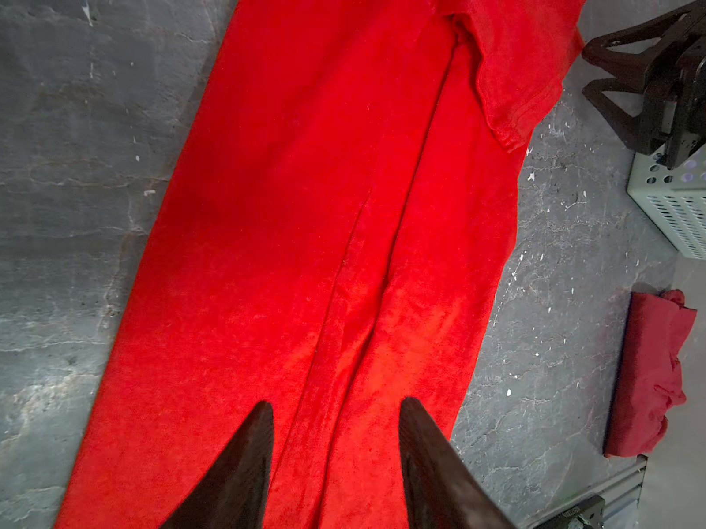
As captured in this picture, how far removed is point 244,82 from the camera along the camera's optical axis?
0.142 m

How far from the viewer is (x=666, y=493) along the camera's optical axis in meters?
0.583

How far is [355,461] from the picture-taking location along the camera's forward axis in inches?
8.57

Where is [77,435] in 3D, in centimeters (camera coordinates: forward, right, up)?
(12.9, -12.4, -7.2)

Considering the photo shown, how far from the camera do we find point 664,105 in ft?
0.755

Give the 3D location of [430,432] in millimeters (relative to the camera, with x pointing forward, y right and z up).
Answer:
(82, 20, -42)

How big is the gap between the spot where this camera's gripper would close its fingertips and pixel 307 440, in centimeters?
11.0

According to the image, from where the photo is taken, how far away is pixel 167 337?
14.1 cm

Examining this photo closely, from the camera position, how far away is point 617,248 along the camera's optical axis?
0.415 meters

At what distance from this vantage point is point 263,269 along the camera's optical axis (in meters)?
0.161

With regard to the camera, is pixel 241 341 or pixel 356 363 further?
pixel 356 363

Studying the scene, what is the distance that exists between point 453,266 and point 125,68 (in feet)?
0.742

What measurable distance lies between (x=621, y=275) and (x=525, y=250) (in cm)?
24.4

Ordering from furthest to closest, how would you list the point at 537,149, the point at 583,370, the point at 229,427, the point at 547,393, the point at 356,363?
the point at 583,370
the point at 547,393
the point at 537,149
the point at 356,363
the point at 229,427

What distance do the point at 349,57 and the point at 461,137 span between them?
4.14 inches

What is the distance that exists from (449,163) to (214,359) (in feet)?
0.657

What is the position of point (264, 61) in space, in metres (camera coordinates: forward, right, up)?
(0.146, -0.045, 0.097)

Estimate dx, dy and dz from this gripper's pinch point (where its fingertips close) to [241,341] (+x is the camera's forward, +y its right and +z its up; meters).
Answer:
(0.065, -0.055, 0.008)

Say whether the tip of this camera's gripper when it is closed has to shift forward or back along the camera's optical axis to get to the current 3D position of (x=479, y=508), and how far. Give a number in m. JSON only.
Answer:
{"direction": "back", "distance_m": 0.035}

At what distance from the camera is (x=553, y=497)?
40.5cm

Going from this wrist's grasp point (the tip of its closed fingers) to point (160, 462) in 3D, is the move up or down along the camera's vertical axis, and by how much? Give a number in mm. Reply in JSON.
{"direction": "down", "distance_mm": 46}

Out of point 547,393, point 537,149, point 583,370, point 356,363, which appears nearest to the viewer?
point 356,363

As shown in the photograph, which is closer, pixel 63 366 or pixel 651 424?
pixel 63 366

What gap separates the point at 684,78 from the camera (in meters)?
0.210

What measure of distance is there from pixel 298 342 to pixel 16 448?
0.126m

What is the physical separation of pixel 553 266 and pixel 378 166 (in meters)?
0.250
